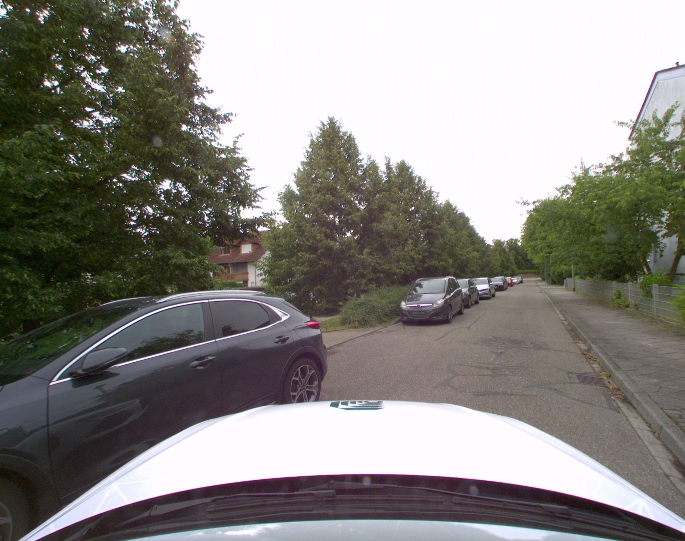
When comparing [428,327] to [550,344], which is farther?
[428,327]

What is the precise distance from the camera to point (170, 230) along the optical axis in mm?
6828

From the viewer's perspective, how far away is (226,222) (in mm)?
7853

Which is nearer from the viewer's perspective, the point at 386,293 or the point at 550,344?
the point at 550,344

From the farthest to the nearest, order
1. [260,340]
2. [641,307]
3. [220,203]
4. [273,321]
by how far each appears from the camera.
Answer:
[641,307] → [220,203] → [273,321] → [260,340]

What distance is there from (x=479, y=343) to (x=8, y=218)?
8773mm

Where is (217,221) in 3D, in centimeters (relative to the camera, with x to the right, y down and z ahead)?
(-328, -127, 865)

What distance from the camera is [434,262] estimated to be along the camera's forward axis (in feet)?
73.6

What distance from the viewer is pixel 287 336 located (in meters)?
3.60

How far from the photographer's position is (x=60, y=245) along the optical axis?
17.2 ft

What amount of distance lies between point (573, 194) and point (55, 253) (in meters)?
18.7

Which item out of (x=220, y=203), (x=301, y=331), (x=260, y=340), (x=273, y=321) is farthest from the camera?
(x=220, y=203)

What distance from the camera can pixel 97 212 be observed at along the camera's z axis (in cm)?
614

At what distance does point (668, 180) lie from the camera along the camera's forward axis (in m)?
12.3

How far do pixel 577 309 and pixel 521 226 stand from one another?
154 ft

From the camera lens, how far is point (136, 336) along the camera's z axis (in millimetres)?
3719

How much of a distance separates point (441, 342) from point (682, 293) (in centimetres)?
560

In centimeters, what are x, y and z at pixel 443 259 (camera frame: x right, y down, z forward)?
(726, -81, 2311)

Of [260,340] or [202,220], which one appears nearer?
[260,340]

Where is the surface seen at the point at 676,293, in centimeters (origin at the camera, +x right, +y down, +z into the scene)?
(793, 56, 742)

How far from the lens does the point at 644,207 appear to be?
11885 mm

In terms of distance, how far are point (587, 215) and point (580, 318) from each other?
8.63 meters

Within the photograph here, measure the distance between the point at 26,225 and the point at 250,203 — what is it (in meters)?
4.70
